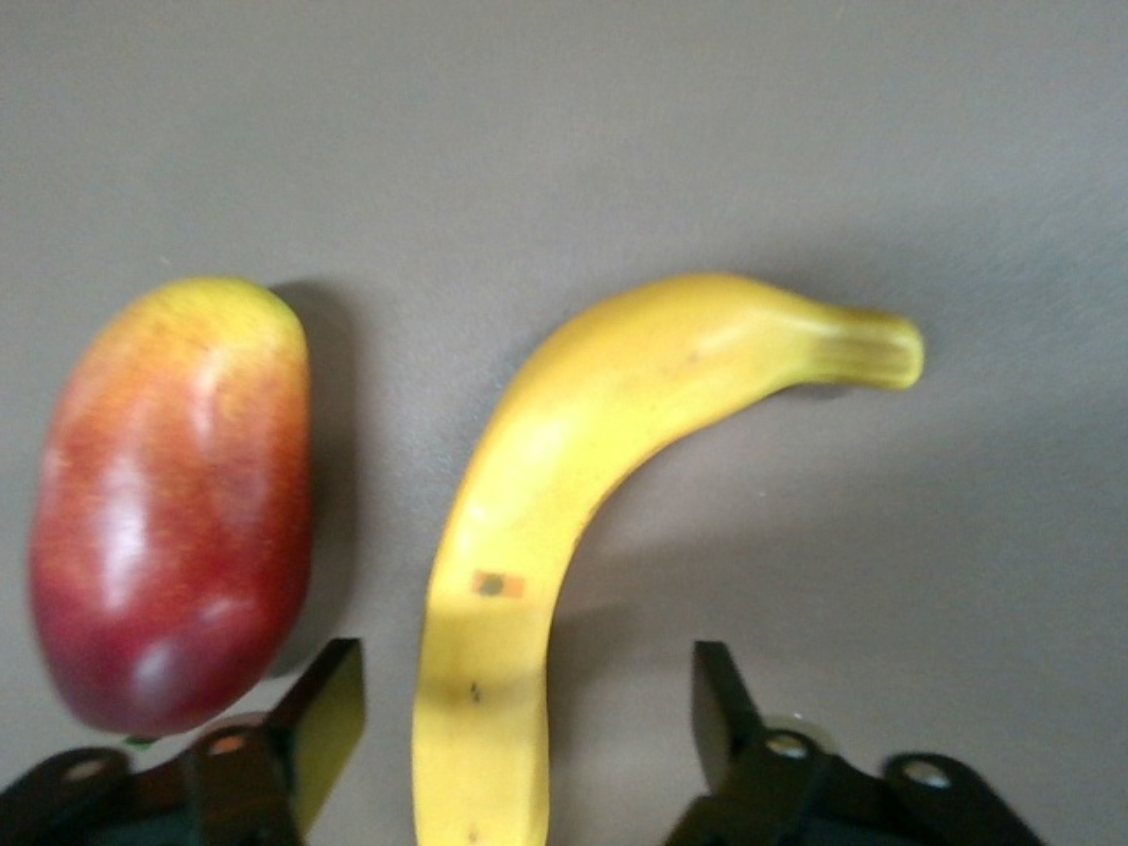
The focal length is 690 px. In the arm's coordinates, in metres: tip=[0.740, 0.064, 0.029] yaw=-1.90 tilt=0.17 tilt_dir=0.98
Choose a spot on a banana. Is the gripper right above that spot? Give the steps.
Banana: pixel (667, 356)
Where the gripper would land: (526, 688)
Gap right in the picture: about 0.035 m
Gap up in the picture: about 0.077 m
Picture right, in the arm's axes = (cos(yaw), sin(yaw)) = (cos(-1.90), sin(-1.90)) = (-0.323, -0.946)
Picture up, in the arm's axes = (-sin(yaw), cos(yaw)) = (0.946, -0.323)
Move = gap right * picture right + gap up * picture up = 0.035 * (-0.323, -0.946) + 0.077 * (0.946, -0.323) = (0.062, -0.058) m
Target = tip + move = (0.740, 0.064) + (0.062, -0.058) = (0.802, 0.006) m
Distance to move = sqrt(0.062^2 + (-0.058)^2) = 0.085 m
Lined up (within 0.02 m)? 0.085 >= 0.02, so no
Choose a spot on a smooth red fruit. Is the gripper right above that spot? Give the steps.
Smooth red fruit: pixel (170, 529)
Where the gripper would land: (526, 688)
Gap right in the picture: about -0.077 m
Gap up in the picture: about 0.041 m
Picture right, in the arm's axes = (cos(yaw), sin(yaw)) = (cos(-1.90), sin(-1.90)) = (-0.323, -0.946)
Picture up, in the arm's axes = (-sin(yaw), cos(yaw)) = (0.946, -0.323)
Move = gap right * picture right + gap up * picture up = -0.077 * (-0.323, -0.946) + 0.041 * (0.946, -0.323) = (0.064, 0.060) m
Target = tip + move = (0.740, 0.064) + (0.064, 0.060) = (0.804, 0.124) m
Distance to move = sqrt(0.064^2 + 0.060^2) = 0.088 m
Lined up (within 0.02 m)? 0.088 >= 0.02, so no
